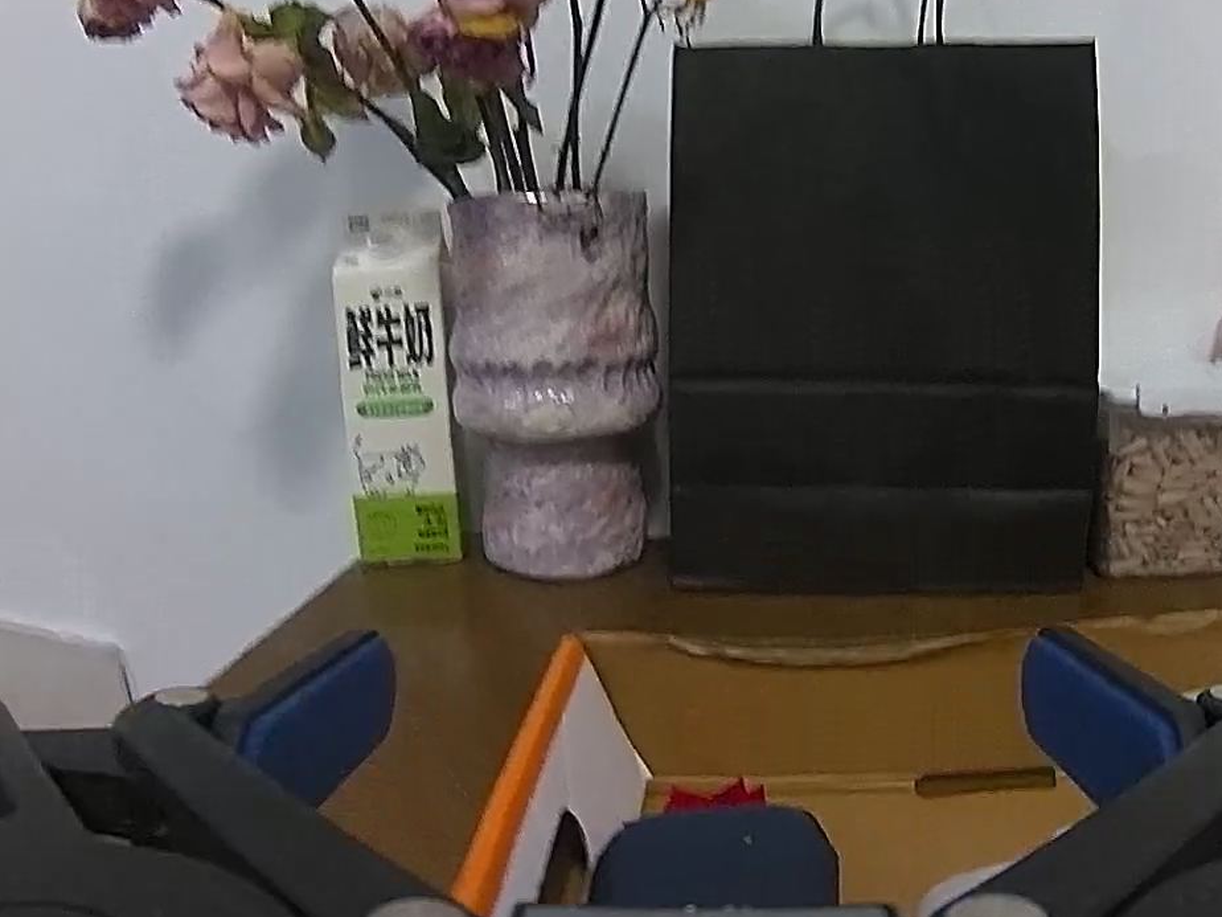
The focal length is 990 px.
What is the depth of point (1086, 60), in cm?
51.2
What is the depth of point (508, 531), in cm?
62.6
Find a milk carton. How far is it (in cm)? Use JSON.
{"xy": [390, 310], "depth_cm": 61.9}
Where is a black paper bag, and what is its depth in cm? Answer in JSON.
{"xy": [884, 256], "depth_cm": 56.2}
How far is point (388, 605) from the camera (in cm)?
57.8
